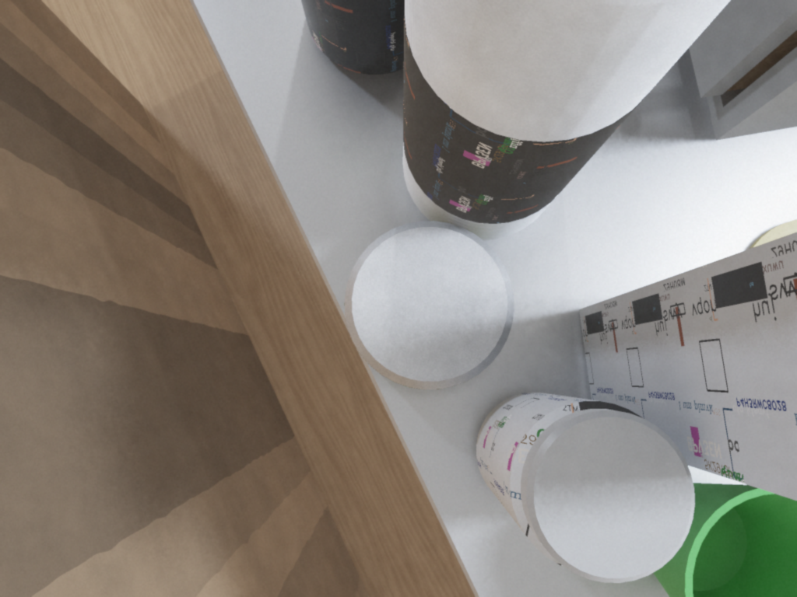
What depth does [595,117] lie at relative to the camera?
0.193m

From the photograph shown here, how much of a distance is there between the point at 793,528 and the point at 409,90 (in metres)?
0.263

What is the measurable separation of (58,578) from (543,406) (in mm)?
273

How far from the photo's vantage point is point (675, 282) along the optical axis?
0.231m

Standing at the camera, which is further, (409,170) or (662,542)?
(409,170)

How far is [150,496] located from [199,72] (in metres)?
0.917

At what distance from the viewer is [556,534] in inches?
8.47

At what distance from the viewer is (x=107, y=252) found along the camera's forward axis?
0.648m

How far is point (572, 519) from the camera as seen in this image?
0.708ft

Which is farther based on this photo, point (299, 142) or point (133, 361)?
point (133, 361)

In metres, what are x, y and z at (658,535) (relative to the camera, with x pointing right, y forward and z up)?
(0.085, 0.215, -0.078)

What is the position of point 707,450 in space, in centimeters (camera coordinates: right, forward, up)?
(10.5, 22.1, -5.2)

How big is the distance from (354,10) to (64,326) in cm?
33.0

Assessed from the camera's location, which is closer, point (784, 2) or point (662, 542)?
point (662, 542)

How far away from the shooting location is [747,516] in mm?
334

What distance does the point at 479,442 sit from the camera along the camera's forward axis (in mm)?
334

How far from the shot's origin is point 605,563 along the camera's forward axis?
0.214m

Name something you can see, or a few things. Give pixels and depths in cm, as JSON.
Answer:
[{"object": "jar", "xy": [588, 483], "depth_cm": 21.7}]
